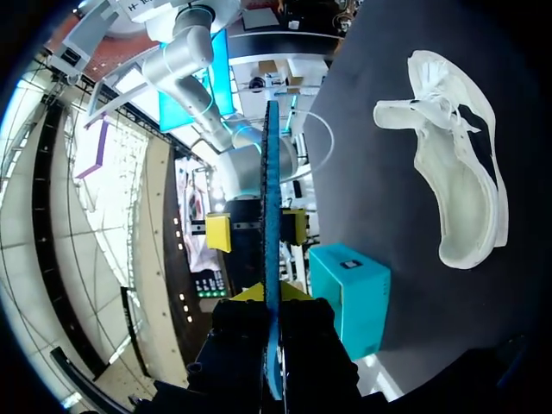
**Tell me the distance from the camera to the insole seen at column 273, row 198. Measure in feet. Tell me briefly.**
Depth: 0.3 ft.

**In this picture, how far from the camera is the point at column 165, row 266 in feet? Tell me briefly.**
Maybe 16.4 ft.

**Now find how far the point at column 188, row 185 is from the insole seen at column 273, row 198. Measure in feet. Tell me briefly.**
About 22.5 ft.

**How far apart, point to point, are the point at column 165, row 266 and the point at column 253, row 236 in feet? Tell me briefly.**
Roughly 20.4 ft in a straight line.

**Determine the additional camera distance of the point at column 122, row 257 over the point at column 294, row 91. Measure in feet. Tell me briefly.**
Roughly 6.0 ft farther from the camera.

**How far away from the viewer does the point at column 176, row 77 sit in feet? Tell me briefly.**
1.0 ft.

